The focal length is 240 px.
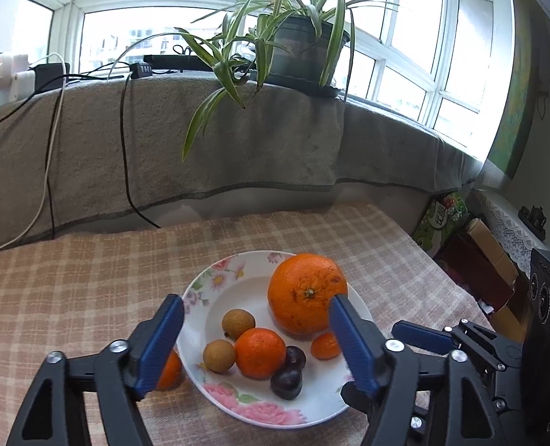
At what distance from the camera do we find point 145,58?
250 millimetres

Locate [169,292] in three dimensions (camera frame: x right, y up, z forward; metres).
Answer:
(-0.108, -0.071, 0.224)

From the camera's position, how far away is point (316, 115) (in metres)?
0.33

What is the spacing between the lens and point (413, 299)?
0.935 ft

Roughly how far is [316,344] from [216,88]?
29.7 cm

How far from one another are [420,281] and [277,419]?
0.30 meters

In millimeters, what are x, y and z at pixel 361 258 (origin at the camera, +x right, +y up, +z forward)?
(128, -51, 338)

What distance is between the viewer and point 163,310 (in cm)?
9.3

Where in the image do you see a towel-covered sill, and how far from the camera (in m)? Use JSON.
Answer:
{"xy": [159, 139], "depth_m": 0.258}

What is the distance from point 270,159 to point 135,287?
0.814ft

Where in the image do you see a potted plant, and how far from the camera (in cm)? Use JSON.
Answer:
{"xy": [301, 47], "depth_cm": 27.7}

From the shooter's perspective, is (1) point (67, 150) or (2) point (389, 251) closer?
(1) point (67, 150)

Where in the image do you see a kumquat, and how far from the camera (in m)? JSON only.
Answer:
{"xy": [325, 346], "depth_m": 0.189}

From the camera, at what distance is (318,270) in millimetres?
199

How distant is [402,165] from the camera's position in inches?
19.37

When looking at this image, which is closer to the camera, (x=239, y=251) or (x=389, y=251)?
(x=239, y=251)

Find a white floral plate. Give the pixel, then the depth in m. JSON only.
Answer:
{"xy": [301, 413], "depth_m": 0.133}

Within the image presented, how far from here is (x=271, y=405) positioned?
5.48 inches

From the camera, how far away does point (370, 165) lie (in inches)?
17.70

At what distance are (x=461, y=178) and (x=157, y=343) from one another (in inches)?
38.14

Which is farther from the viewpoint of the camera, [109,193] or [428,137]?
[428,137]

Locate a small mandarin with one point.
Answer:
[169,373]
